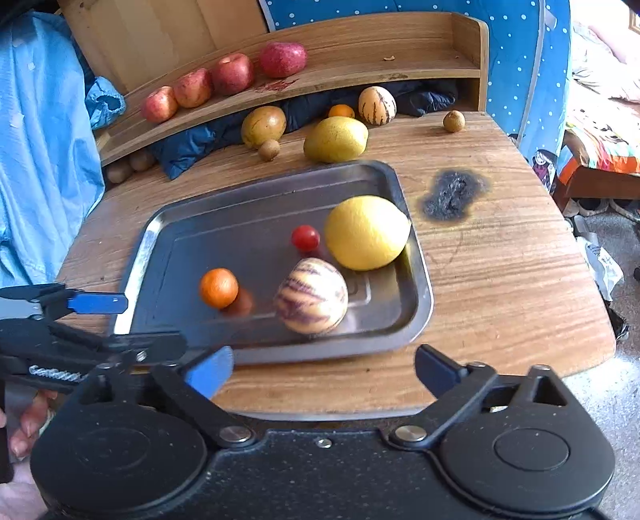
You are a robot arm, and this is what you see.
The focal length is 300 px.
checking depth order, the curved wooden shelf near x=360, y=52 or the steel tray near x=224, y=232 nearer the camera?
The steel tray sits closer.
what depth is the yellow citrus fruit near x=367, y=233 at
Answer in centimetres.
Its depth is about 20.2 centimetres.
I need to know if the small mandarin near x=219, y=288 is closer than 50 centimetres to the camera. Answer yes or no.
Yes
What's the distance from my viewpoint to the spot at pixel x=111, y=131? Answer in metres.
About 0.445 metres from the camera.
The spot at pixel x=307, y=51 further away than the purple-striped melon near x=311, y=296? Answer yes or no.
Yes
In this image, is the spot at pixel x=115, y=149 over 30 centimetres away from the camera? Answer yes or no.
Yes
